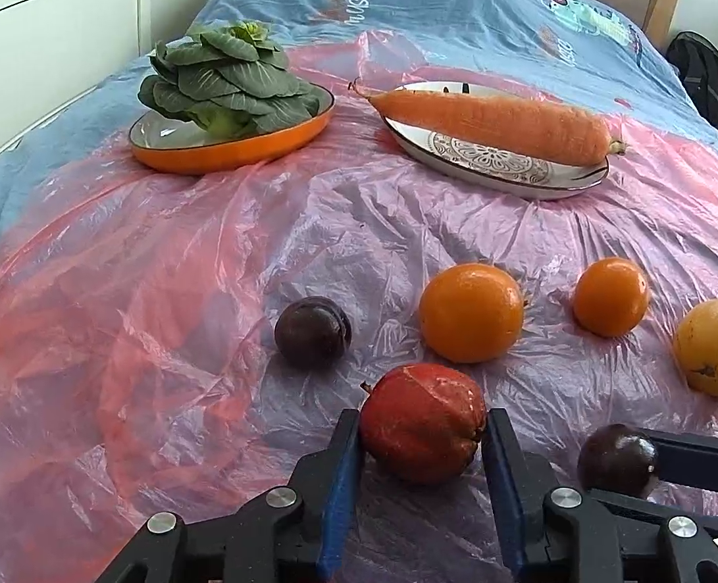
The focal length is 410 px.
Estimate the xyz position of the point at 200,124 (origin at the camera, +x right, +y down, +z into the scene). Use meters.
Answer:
(-0.135, -0.137, 0.297)

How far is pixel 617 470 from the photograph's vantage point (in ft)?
0.302

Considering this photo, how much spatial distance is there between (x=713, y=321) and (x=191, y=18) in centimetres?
159.1

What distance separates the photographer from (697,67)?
39.91 inches

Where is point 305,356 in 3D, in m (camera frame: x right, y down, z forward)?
(-0.019, 0.023, 0.139)

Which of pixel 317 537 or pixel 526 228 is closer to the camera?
pixel 317 537

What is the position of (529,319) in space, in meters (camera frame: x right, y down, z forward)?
(0.076, 0.012, 0.170)

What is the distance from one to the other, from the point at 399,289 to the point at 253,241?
0.071 m

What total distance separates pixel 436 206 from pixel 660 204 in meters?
0.201

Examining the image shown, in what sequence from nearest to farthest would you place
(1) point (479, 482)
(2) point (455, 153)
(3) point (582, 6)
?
1. (1) point (479, 482)
2. (2) point (455, 153)
3. (3) point (582, 6)

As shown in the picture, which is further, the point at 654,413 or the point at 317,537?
the point at 654,413

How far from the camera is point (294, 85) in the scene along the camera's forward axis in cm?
29.7

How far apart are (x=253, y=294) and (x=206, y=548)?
10.8 cm

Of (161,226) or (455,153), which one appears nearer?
(161,226)

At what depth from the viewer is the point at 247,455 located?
4.45 inches

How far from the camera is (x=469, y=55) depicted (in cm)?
60.0

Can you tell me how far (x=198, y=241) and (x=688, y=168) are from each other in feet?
1.443

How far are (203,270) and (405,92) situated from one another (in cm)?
19.6

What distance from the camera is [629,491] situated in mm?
90

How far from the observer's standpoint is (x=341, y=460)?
0.093m

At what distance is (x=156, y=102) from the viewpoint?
24.9 centimetres

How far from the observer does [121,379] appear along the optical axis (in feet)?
0.394

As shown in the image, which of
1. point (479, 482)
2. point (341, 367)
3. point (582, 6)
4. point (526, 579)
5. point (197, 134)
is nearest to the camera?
point (526, 579)
